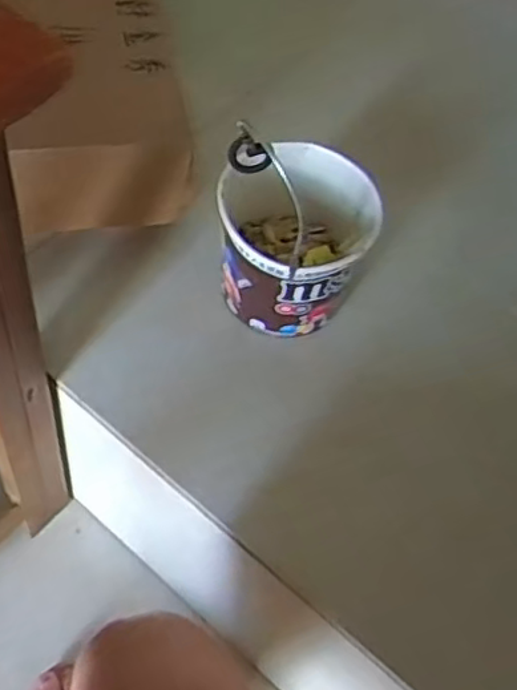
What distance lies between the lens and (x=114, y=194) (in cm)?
74.0

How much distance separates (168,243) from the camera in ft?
2.423

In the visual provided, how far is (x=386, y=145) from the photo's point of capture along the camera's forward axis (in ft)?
3.580

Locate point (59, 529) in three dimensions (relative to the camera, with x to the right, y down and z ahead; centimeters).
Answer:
(-22.4, 20.5, 87.1)

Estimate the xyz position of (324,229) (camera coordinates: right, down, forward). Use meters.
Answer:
(0.065, -0.114, 0.750)

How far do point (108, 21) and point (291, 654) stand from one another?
671 mm

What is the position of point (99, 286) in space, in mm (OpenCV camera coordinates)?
(-160, -58, 754)

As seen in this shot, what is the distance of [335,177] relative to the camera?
0.705 metres

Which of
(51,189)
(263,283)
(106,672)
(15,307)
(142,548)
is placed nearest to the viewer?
(106,672)

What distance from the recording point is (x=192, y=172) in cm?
74.3

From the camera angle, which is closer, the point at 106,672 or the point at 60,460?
the point at 106,672

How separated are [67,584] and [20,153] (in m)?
0.474

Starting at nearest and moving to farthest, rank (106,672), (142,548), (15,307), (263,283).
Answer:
(106,672)
(15,307)
(263,283)
(142,548)

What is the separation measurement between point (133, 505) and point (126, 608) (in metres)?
0.153

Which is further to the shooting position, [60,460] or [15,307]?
[60,460]

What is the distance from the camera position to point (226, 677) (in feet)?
1.414

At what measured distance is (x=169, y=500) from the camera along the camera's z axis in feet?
2.249

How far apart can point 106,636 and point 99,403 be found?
0.882ft

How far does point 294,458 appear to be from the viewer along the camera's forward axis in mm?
668

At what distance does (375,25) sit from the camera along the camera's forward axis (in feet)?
4.418

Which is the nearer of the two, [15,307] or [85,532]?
[15,307]

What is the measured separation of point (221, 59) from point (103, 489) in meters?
0.645

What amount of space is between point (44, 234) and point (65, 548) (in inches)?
14.07
